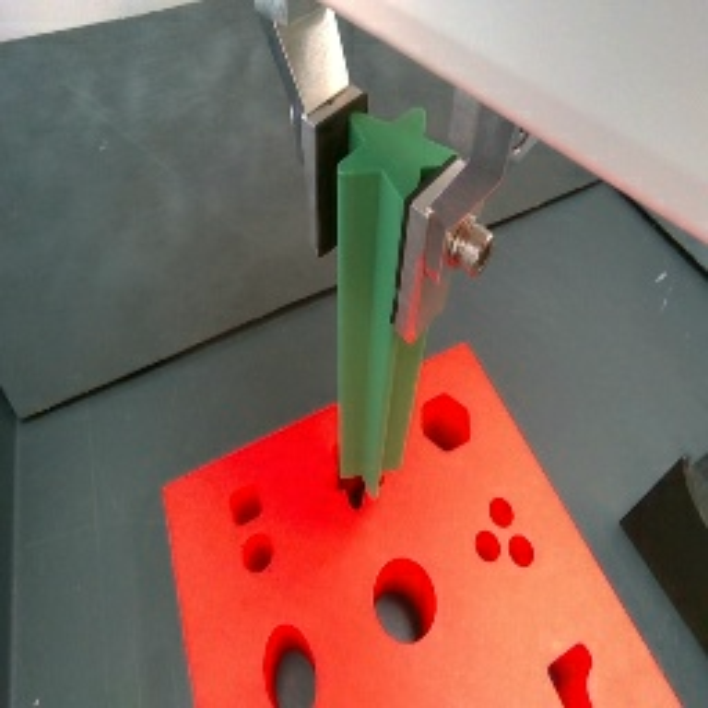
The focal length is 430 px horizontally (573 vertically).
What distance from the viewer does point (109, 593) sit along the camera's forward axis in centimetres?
29.0

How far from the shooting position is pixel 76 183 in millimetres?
342

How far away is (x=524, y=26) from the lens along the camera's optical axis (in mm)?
67

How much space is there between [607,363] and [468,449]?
187 millimetres

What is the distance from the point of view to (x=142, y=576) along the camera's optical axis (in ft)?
0.968

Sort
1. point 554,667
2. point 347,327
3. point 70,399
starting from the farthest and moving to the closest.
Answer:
point 70,399, point 554,667, point 347,327

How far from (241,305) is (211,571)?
0.191 meters

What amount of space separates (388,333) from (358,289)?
0.051 ft

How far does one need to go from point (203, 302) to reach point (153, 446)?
0.100m

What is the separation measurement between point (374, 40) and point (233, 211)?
0.179 metres

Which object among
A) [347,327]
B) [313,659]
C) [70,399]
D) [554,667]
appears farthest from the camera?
[70,399]

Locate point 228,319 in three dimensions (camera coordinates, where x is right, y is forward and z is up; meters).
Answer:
(-0.105, 0.388, 0.025)

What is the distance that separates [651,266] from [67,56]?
0.555 metres

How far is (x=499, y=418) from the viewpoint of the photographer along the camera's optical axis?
299mm

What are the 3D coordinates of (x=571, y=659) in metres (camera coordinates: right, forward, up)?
(0.126, 0.240, -0.127)

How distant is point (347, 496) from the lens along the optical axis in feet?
0.935

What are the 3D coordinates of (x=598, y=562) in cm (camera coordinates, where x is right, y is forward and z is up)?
(17.9, 30.3, -10.9)

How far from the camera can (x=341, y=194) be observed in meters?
0.127

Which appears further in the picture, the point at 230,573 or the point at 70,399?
the point at 70,399

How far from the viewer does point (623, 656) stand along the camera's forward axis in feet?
0.754

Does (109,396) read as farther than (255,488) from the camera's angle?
Yes

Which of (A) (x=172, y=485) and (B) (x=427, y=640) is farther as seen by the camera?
(A) (x=172, y=485)

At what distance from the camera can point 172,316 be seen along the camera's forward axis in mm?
373
